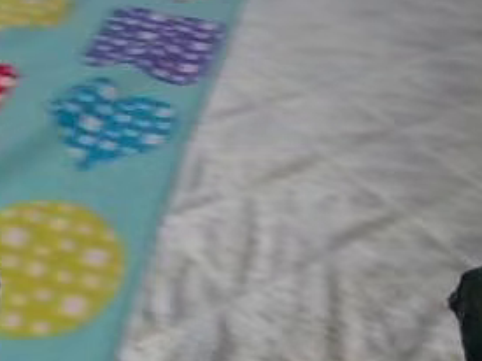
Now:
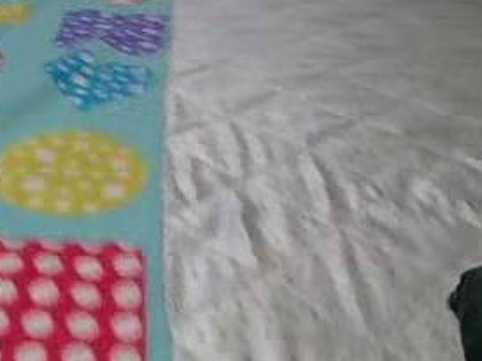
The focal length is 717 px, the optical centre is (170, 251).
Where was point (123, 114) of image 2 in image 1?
[124, 179]
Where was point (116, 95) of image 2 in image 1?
[126, 148]
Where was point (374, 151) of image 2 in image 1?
[406, 266]
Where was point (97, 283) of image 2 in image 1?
out of view
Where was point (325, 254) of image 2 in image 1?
out of view
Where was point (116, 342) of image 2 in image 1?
out of view
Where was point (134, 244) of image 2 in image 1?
out of view
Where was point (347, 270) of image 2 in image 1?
out of view
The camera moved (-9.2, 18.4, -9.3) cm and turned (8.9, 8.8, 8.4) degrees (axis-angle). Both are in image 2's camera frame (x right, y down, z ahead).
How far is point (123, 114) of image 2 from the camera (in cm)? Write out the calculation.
Same point in image 1: (124, 179)
Lens distortion: small
Corrected for the turn = (124, 179) rotated by (-8.9, -8.8, -8.4) degrees = (10, 306)
Shift in y = 306 - 114 = 192 px
Pixels from centre = 306 - 251 = 55 px
Depth = (focal length · move down - pixels from centre · move ahead) / shift = (717 · 18.4 - 55 · (-9.3)) / 192 = (13192.8 - (-511.5)) / 192 = 13704.3 / 192 = 71.4 cm
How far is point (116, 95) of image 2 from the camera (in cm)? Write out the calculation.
Same point in image 1: (126, 148)
Lens distortion: small
Corrected for the turn = (126, 148) rotated by (-8.9, -8.8, -8.4) degrees = (8, 275)
Shift in y = 275 - 95 = 180 px
Pixels from centre = 275 - 251 = 24 px
Depth = (focal length · move down - pixels from centre · move ahead) / shift = (717 · 18.4 - 24 · (-9.3)) / 180 = (13192.8 - (-223.2)) / 180 = 13416 / 180 = 74.5 cm
